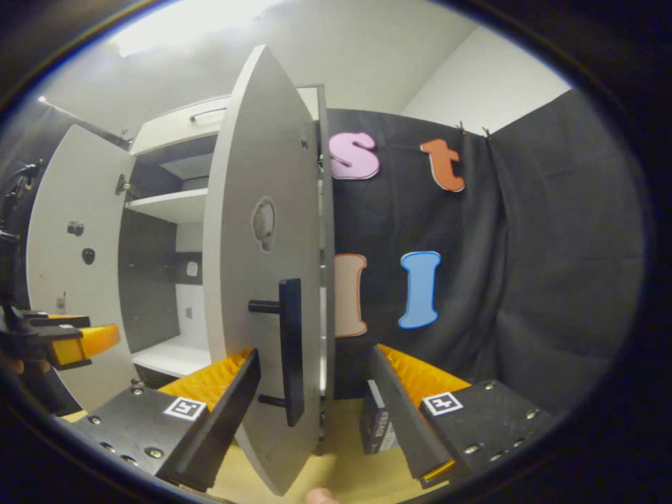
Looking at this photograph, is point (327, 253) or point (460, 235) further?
point (460, 235)

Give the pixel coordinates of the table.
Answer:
(344, 469)

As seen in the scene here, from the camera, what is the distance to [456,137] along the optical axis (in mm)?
782

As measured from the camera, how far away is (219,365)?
10.6 centimetres

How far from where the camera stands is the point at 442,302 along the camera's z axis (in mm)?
736

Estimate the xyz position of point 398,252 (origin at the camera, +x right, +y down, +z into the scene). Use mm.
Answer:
(212, 1, 737)

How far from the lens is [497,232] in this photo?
2.317ft

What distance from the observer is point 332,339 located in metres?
0.37

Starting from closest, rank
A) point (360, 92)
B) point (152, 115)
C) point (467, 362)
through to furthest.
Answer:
point (152, 115) → point (467, 362) → point (360, 92)

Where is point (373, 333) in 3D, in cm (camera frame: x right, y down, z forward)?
(13.9, 32.6, 74.3)

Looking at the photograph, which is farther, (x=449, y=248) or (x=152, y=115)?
(x=449, y=248)

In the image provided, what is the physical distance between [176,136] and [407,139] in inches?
31.44

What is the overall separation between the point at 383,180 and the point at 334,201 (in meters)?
0.20

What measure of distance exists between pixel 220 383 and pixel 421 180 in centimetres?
84.6

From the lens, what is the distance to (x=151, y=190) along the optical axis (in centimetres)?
43.5

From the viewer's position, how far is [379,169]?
74.5 cm

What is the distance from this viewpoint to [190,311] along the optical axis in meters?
0.59

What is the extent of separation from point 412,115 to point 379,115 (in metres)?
0.98
